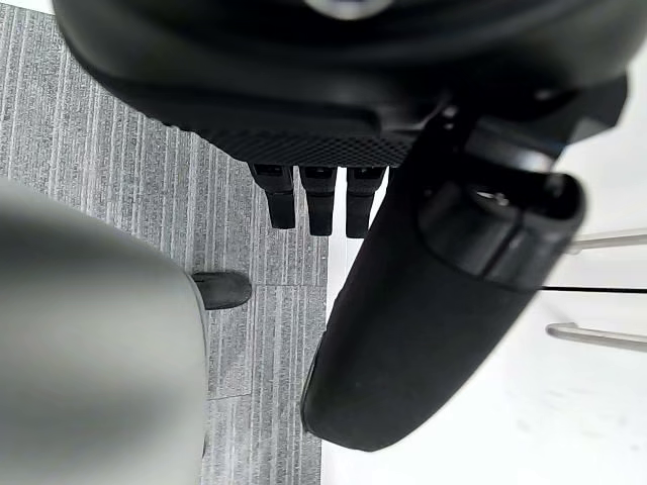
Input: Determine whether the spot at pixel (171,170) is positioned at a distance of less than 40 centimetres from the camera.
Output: No
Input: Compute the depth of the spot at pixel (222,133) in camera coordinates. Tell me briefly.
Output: About 7.1 centimetres.
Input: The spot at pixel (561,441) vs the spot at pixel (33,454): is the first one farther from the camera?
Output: Yes
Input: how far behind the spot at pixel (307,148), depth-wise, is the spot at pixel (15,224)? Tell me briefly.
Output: The spot at pixel (15,224) is 4.7 centimetres farther back.
